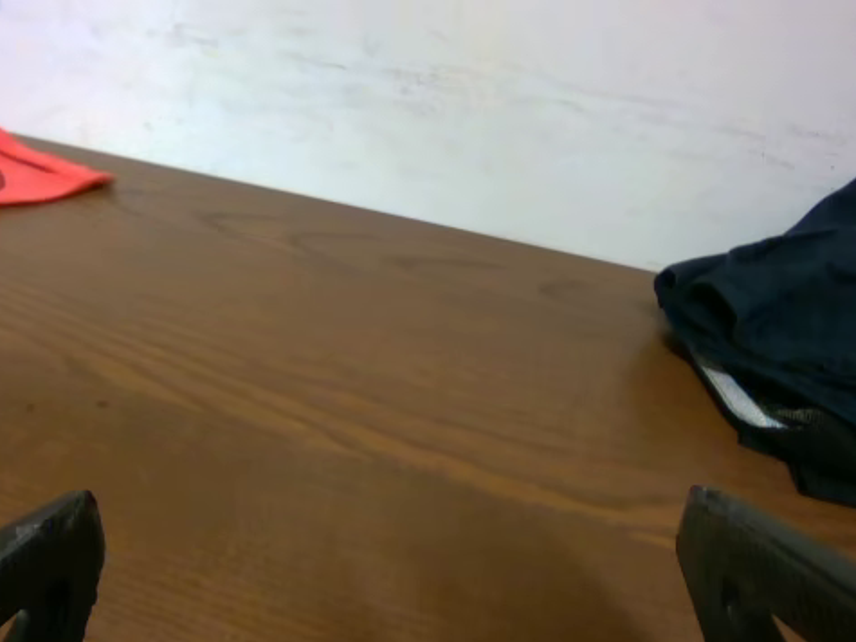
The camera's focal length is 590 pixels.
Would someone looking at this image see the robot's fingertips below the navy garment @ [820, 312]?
Yes.
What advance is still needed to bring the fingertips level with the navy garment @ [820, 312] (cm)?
Roughly 31.0 cm ahead of the tips.
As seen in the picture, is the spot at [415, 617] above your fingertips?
No.
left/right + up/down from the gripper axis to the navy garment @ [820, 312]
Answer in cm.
It's 30.8 cm right and 9.4 cm down in the gripper's frame.
